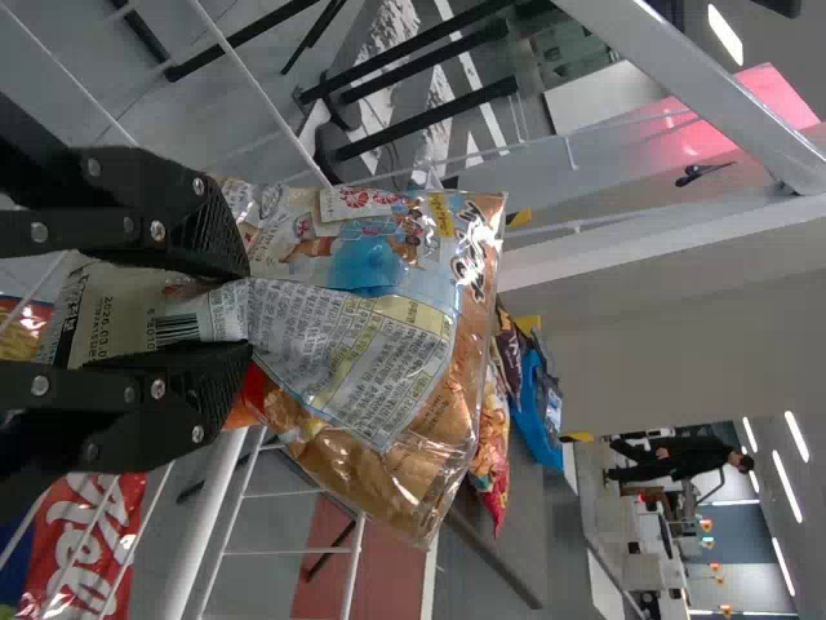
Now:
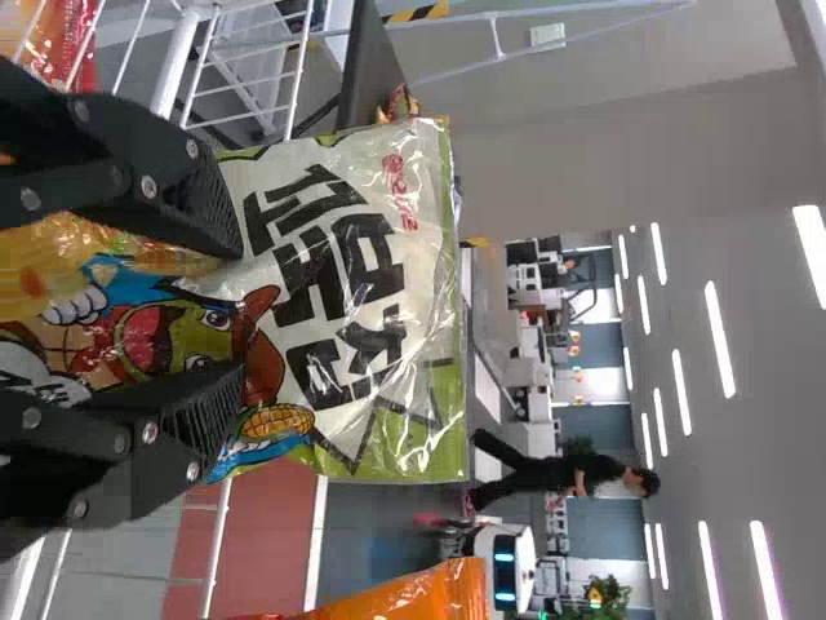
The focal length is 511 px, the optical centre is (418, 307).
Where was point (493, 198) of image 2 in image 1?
[593, 390]
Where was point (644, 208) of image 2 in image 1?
[772, 393]
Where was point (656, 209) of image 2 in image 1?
[787, 394]
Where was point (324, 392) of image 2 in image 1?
moved
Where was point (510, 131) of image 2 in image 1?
[604, 324]
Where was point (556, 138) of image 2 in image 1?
[656, 328]
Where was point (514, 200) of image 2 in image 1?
[616, 391]
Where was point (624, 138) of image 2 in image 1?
[732, 323]
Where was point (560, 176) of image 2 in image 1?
[665, 364]
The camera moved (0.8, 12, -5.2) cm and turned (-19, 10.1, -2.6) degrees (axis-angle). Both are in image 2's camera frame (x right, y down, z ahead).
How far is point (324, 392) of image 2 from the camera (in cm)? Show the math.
Same point in image 1: it moved, so can't triangulate
Depth ~ 17.7 cm
